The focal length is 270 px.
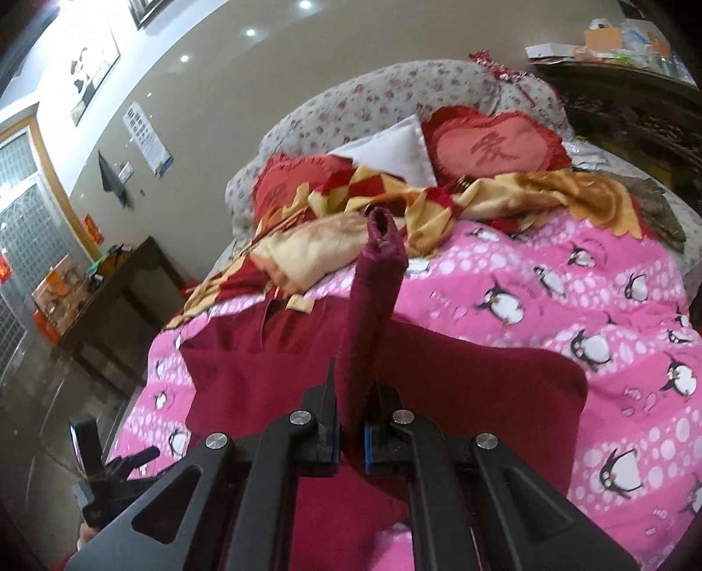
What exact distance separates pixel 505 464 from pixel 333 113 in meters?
0.95

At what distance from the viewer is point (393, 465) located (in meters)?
0.06

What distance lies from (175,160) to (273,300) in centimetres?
139.8

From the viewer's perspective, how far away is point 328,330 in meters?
0.29

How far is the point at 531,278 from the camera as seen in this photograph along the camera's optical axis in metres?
0.26

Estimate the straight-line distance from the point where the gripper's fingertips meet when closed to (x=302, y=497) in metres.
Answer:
0.17

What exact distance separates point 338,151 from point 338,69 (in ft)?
1.61

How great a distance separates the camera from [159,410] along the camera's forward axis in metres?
0.38

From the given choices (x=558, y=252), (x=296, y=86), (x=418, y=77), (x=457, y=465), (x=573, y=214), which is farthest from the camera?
(x=296, y=86)

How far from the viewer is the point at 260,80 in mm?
873

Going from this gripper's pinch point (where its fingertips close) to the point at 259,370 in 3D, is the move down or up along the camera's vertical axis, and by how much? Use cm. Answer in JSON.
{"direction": "down", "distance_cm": 5.3}

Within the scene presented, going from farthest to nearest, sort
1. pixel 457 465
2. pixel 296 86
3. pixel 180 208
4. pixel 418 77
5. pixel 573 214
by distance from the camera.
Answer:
pixel 180 208
pixel 296 86
pixel 418 77
pixel 573 214
pixel 457 465

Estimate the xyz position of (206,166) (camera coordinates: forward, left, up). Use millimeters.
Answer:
(1170, 772, 686)

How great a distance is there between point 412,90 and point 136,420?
1.12m

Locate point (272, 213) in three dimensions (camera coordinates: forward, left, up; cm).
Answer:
(69.7, 21.8, 22.4)

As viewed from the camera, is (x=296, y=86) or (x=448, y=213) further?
(x=296, y=86)

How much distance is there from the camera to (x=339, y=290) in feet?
1.14

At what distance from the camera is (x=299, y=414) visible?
0.08 m

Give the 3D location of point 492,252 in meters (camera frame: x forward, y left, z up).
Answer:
(0.285, -0.167, 0.050)

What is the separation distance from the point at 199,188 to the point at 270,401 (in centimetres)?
143.6

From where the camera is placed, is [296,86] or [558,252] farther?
[296,86]

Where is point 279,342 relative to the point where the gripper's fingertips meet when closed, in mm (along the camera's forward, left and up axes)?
(187, 88, -21)

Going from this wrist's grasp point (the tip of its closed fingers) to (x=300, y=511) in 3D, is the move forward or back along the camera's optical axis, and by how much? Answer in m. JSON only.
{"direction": "forward", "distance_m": 0.058}

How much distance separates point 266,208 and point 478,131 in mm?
684

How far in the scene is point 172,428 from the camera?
1.133ft

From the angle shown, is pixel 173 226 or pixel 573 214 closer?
pixel 573 214

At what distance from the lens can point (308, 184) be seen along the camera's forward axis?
538 mm
